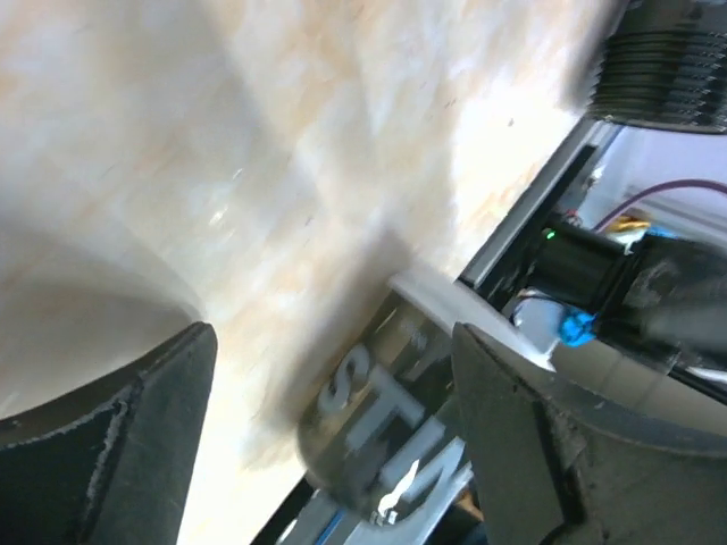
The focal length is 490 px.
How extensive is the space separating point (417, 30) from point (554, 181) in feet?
0.877

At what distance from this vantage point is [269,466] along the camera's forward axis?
0.236 meters

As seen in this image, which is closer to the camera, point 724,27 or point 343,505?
point 343,505

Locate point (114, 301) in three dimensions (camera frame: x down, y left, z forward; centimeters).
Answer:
(0.7, 6.4, 12.1)

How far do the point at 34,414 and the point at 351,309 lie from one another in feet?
0.522

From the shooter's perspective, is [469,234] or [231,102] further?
[469,234]

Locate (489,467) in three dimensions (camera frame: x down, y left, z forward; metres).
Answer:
(0.045, -0.029, 0.115)

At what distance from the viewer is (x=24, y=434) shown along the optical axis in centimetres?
6.4

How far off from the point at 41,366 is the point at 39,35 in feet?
0.243

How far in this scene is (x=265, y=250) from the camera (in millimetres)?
160

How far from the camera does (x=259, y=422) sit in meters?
0.210

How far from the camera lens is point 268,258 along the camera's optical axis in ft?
0.534

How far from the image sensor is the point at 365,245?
0.690 feet

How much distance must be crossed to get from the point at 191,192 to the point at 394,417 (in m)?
0.128

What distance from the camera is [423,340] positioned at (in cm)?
21.2

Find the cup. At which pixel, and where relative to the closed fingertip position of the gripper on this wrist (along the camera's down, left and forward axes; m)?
(399, 436), offset (0.048, -0.024, 0.054)

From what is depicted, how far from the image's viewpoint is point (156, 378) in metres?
0.098

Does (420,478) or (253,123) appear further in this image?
(420,478)
